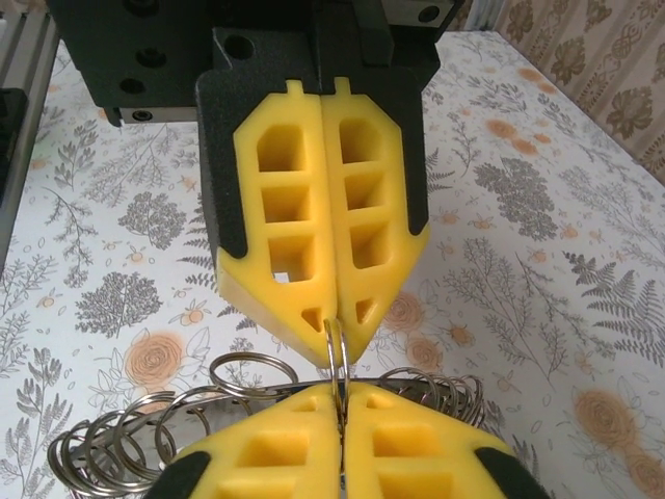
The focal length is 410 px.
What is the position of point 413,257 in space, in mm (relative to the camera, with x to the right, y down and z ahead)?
(19, 2, 101)

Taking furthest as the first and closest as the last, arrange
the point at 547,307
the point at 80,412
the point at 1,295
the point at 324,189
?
the point at 547,307
the point at 1,295
the point at 80,412
the point at 324,189

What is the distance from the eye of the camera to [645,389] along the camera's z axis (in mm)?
324

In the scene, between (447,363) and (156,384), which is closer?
(156,384)

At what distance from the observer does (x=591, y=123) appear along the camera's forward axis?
0.57m

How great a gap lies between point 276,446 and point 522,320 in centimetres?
33.0

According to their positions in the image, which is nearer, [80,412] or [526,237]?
[80,412]

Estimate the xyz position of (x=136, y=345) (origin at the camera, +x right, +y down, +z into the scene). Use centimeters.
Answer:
(-14.8, 7.2, 30.0)

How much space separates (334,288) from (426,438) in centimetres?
3.7

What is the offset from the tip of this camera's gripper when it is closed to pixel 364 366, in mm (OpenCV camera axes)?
(21, 54, 217)

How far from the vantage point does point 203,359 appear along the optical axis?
0.30 metres

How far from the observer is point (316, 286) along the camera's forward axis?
0.09m

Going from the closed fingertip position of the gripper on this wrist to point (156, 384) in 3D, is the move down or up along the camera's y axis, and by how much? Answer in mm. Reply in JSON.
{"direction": "down", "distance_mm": 59}

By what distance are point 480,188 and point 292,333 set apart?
411 millimetres

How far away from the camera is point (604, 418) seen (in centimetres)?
30.4

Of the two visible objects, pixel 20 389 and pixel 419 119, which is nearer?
pixel 419 119

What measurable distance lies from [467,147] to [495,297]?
0.22 metres

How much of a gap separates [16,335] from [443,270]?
0.35 m

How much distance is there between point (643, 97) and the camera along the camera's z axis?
1.765ft

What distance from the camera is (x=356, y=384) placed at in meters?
0.09

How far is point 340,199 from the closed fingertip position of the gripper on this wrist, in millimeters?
47

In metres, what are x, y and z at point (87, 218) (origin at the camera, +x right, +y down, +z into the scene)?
(-0.226, -0.028, 0.367)

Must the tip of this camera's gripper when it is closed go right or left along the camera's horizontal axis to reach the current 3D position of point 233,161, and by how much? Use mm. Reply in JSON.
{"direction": "left", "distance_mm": 22}

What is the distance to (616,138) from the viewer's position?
0.58 m

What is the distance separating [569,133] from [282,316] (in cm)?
58.9

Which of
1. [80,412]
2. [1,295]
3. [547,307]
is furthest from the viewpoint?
[547,307]

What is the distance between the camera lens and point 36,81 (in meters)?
0.49
